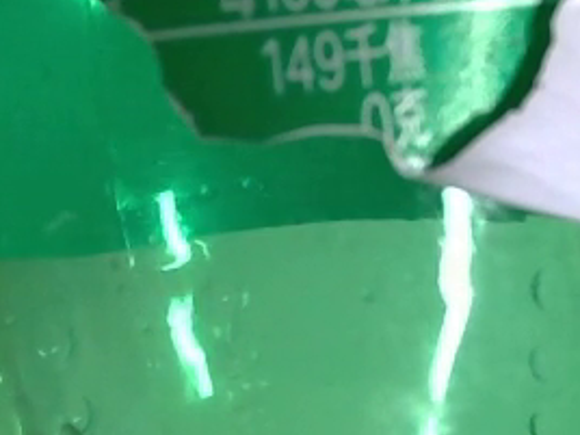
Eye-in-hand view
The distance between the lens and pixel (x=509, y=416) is 48 mm.
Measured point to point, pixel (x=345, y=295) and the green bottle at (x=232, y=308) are 6 mm apart.
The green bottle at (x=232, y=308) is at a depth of 47 mm.
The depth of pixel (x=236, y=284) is 47 mm.
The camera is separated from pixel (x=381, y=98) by 45 mm.
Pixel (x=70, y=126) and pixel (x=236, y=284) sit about 12 mm from each other.
